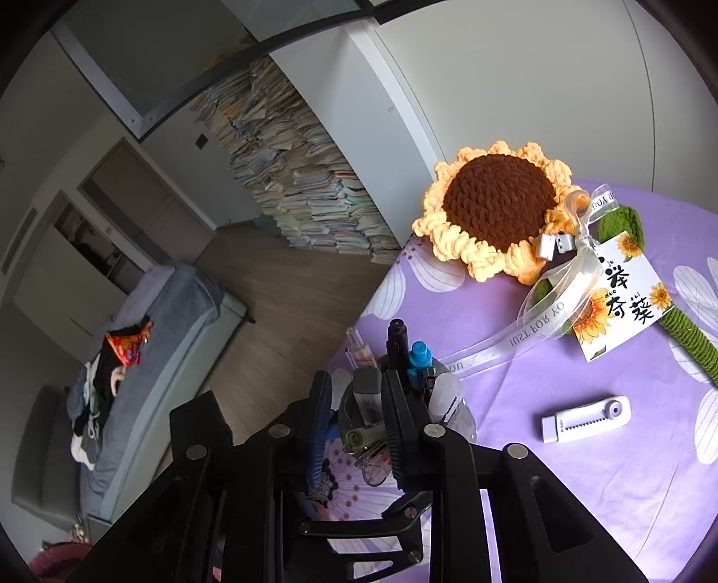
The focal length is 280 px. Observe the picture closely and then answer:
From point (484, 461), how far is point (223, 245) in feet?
10.305

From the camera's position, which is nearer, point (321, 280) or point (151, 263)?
point (321, 280)

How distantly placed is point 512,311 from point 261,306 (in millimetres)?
1468

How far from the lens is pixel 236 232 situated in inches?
107.53

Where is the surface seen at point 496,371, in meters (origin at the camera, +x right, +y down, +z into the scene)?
(0.123, 0.057, 0.215)

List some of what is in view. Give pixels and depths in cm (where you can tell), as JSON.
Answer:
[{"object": "pale grey-white stick", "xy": [367, 392]}, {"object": "crocheted sunflower", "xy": [497, 210], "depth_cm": 23.4}, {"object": "card tag", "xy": [623, 296]}]

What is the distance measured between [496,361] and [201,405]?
228mm

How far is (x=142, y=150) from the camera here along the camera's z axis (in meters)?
2.323

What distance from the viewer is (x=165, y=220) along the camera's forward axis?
287.1cm

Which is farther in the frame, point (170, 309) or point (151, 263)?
point (151, 263)

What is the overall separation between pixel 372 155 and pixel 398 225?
257 millimetres

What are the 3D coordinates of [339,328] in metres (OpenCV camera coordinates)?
(-0.071, 0.088, 1.115)

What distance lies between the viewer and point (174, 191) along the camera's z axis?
285.5 centimetres

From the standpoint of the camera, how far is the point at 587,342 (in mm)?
162

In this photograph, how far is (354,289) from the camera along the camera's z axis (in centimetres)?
119.8

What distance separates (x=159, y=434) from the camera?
1.097 m

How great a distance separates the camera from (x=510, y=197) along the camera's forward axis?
22.6cm

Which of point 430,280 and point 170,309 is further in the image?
point 170,309
